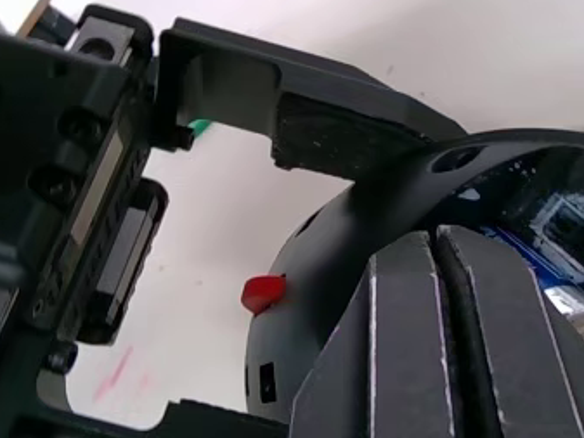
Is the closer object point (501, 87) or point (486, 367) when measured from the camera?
point (486, 367)

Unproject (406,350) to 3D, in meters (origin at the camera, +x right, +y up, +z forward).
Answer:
(0.011, -0.013, 0.065)

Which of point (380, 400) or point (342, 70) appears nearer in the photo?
point (380, 400)

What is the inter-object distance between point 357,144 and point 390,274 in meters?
0.08

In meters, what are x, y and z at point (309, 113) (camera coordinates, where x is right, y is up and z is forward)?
(0.004, 0.022, 0.143)

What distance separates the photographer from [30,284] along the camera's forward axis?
11.2 centimetres

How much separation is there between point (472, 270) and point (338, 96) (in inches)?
2.88

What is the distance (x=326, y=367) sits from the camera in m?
0.07

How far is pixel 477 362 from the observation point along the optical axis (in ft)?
0.21

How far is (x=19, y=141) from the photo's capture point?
0.374ft

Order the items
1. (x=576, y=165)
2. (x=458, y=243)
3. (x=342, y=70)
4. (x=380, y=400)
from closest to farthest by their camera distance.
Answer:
1. (x=380, y=400)
2. (x=458, y=243)
3. (x=576, y=165)
4. (x=342, y=70)

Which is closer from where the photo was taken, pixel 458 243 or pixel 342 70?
pixel 458 243

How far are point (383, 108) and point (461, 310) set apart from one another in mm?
78

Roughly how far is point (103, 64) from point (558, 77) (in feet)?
0.34

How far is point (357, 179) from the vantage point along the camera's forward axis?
0.16m

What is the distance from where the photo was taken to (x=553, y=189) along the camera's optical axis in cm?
11.4

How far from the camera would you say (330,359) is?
6.7 centimetres

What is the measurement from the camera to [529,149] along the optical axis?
118 millimetres

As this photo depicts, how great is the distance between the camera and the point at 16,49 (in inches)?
4.71

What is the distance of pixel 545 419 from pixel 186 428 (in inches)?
2.63

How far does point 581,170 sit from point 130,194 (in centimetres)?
10.0

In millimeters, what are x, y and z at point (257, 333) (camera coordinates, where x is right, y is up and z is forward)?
(-7, -26, 153)

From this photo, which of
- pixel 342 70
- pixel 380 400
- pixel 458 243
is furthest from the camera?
pixel 342 70
